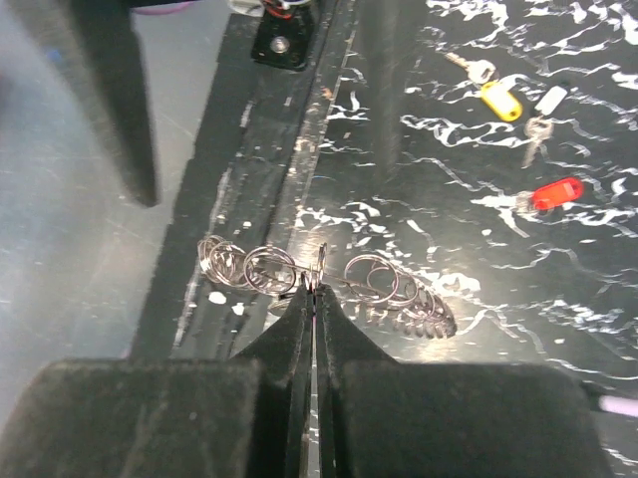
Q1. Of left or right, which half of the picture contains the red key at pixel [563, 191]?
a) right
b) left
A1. a

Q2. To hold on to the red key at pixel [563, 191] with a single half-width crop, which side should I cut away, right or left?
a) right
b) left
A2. b

